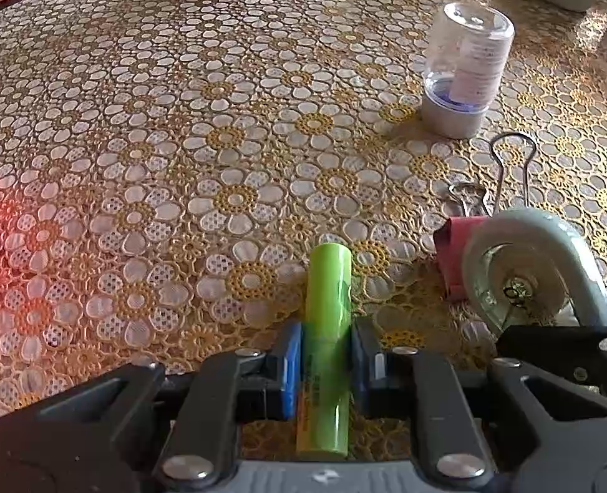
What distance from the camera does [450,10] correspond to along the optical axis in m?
0.202

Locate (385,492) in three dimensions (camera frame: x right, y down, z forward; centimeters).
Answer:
(1.1, 3.4, 5.7)

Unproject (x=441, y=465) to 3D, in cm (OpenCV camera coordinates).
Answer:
(1.9, 3.2, 6.0)

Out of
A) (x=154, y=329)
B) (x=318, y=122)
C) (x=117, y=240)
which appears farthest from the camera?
(x=318, y=122)

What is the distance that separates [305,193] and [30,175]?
0.505 feet

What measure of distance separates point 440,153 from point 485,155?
26mm

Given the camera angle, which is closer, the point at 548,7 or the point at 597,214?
the point at 597,214

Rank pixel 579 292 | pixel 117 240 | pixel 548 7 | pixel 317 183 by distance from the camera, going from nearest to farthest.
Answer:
pixel 579 292 → pixel 117 240 → pixel 317 183 → pixel 548 7

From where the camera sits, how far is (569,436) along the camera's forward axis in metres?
0.061

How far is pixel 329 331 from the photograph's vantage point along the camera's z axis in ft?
0.485

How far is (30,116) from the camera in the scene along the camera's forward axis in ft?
0.846

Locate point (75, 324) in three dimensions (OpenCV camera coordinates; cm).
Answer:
(-9.4, 3.3, 17.5)

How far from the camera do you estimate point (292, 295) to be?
0.185m

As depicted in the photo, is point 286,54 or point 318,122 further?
point 286,54

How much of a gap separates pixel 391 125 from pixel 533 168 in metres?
0.082

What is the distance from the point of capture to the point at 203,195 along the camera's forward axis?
8.51 inches

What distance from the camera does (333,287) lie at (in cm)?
15.8

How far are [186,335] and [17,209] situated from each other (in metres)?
0.122

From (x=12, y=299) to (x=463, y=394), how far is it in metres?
0.188

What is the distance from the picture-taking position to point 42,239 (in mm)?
200

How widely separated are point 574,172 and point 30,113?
33.6 cm

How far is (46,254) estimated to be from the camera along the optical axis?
0.195m

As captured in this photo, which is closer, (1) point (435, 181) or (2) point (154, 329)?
(2) point (154, 329)
